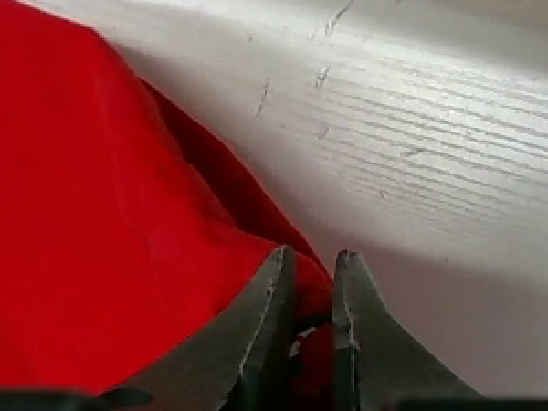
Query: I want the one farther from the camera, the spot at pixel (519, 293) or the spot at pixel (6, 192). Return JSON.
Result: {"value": "spot at pixel (6, 192)"}
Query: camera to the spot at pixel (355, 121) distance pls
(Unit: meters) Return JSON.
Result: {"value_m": 0.269}
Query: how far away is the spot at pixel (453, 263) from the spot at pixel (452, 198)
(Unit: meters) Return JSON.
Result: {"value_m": 0.024}
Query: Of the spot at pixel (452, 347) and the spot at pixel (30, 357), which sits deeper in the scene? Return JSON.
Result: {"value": "spot at pixel (30, 357)"}
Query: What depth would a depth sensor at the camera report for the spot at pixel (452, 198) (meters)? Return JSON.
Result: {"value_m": 0.256}
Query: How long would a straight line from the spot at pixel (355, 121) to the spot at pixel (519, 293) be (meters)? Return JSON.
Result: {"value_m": 0.087}
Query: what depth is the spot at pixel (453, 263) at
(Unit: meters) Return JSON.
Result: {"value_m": 0.256}
